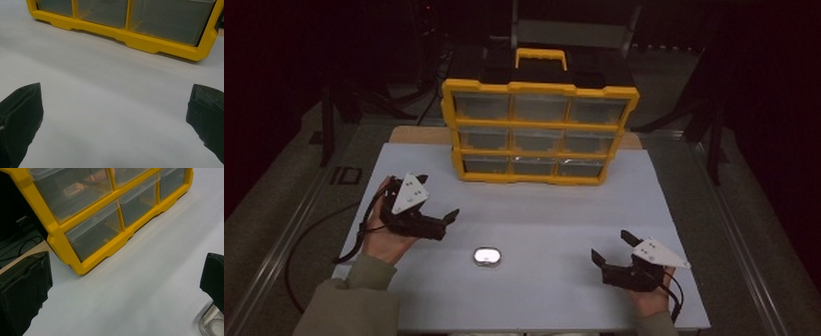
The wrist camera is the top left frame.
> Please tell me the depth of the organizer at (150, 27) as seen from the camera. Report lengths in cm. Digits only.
29.3
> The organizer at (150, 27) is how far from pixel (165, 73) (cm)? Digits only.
8.5
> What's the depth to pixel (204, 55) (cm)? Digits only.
26.5
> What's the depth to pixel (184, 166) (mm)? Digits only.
159
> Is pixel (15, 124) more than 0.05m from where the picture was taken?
yep
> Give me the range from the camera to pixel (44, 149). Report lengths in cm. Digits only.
16.3
